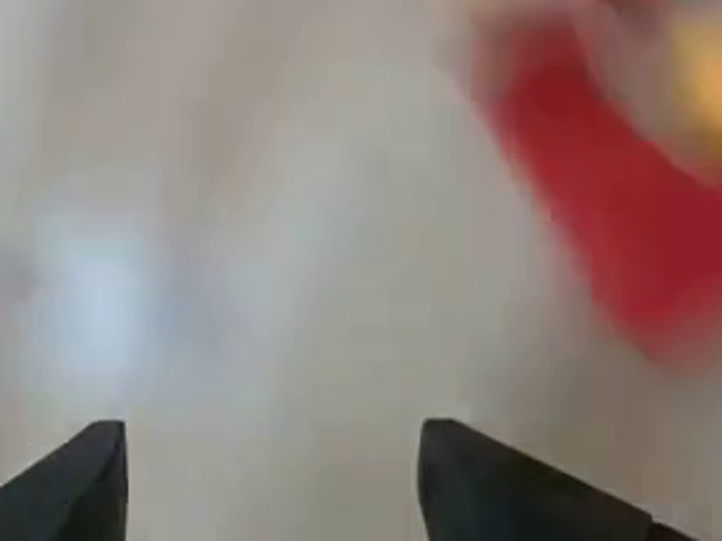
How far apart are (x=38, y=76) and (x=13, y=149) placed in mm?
24

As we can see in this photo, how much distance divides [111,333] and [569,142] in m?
0.137

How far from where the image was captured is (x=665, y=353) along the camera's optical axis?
245 mm

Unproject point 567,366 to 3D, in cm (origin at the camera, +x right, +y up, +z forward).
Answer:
(5.6, -2.7, 24.2)

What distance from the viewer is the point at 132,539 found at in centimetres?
22.4

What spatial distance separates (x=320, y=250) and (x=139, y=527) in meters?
0.096

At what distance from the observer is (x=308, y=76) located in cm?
24.8

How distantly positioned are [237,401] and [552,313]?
0.303 ft

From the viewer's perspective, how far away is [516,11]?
25.5cm

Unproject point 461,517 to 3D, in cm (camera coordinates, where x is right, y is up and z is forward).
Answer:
(1.1, -2.8, 9.6)

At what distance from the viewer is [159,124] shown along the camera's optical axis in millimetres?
243

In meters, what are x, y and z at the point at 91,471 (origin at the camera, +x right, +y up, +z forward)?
(-0.028, -0.021, 0.082)

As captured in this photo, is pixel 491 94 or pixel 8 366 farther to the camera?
pixel 491 94

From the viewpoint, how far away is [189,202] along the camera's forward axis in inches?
9.45

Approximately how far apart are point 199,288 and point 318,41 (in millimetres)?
82

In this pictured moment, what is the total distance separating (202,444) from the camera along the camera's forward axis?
230 mm

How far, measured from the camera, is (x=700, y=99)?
24.9cm

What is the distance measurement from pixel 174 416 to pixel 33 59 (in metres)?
0.119

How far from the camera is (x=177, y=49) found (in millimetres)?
246
